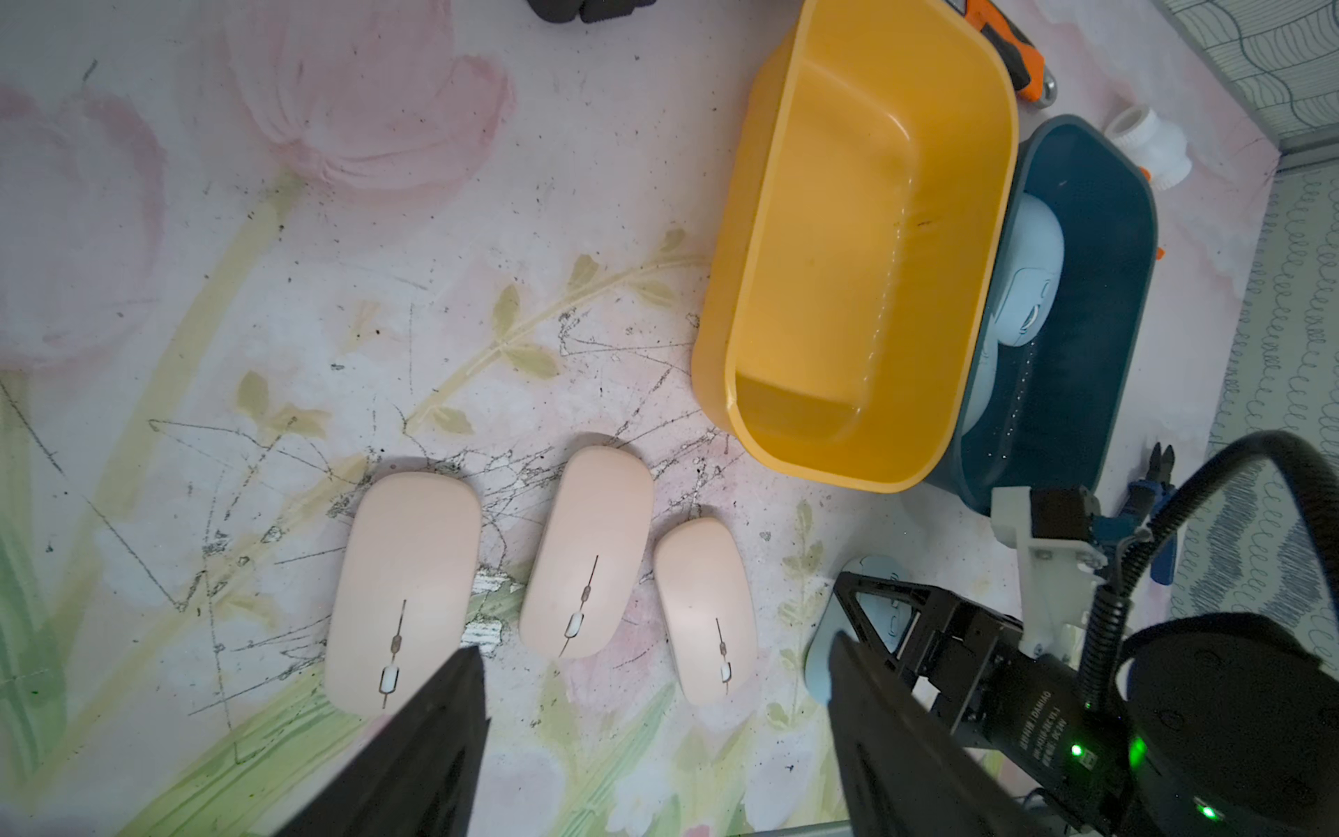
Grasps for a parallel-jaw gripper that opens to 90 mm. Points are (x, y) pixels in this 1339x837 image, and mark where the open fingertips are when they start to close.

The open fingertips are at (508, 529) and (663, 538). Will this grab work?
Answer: Yes

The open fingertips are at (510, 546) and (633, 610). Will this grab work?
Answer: Yes

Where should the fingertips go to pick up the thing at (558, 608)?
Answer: [[517, 531], [646, 561]]

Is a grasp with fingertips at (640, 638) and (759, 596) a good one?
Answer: Yes

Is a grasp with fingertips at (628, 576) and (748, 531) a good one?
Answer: No

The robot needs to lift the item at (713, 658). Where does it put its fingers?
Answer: [[646, 635], [753, 582]]

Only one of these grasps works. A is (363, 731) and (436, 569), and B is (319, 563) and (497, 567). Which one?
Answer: B

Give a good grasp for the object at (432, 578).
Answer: [[315, 582], [490, 594]]

